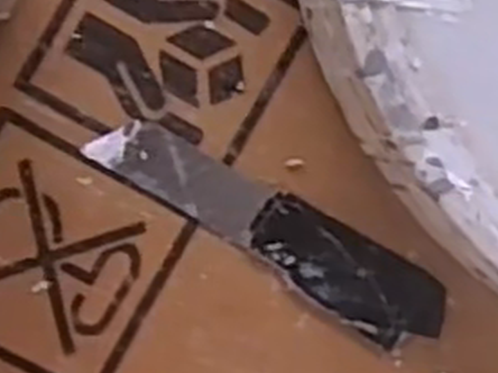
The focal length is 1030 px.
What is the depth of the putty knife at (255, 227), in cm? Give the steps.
Edges: (103, 135), (440, 337)
Actual size across the line of sight ≈ 11.2 cm
Apparent size = √((440 - 103)² + (337 - 135)²) = 393 px
Distance from the camera = focal length · actual size / apparent size = 1030 · 11.2 / 393 = 29.4 cm
